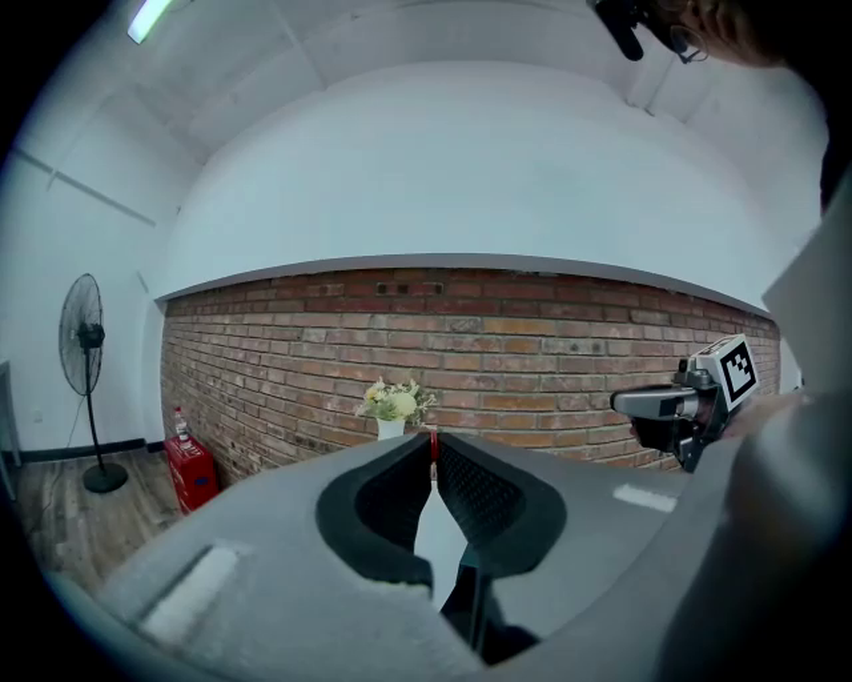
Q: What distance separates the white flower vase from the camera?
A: Approximately 48.1 centimetres.
